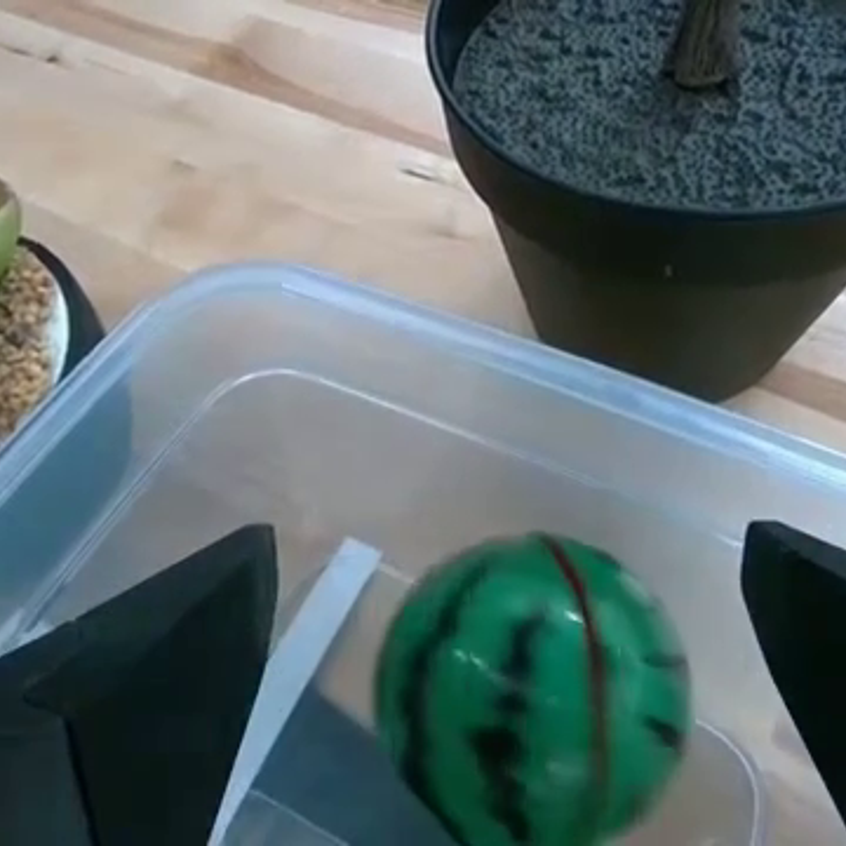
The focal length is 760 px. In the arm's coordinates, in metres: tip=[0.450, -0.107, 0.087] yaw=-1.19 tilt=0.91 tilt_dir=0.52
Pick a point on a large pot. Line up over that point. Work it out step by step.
Large pot: at (675, 292)
Going straight down, the gripper lands at: (552, 690)
Gap right in the picture ≈ 0.033 m
Gap up in the picture ≈ 0.062 m
Picture right, in the arm's axes = (cos(yaw), sin(yaw)) = (cos(-1.19), sin(-1.19)) = (0.372, -0.928)
Picture up, in the arm's axes = (-sin(yaw), cos(yaw)) = (0.928, 0.372)
Move = gap right * picture right + gap up * picture up = 0.033 * (0.372, -0.928) + 0.062 * (0.928, 0.372) = (0.070, -0.008) m
Target = tip + move = (0.450, -0.107) + (0.070, -0.008) = (0.520, -0.115) m
Distance to move = sqrt(0.070^2 + (-0.008)^2) = 0.070 m
Already lined up (within 0.02 m)? 0.070 >= 0.02, so no
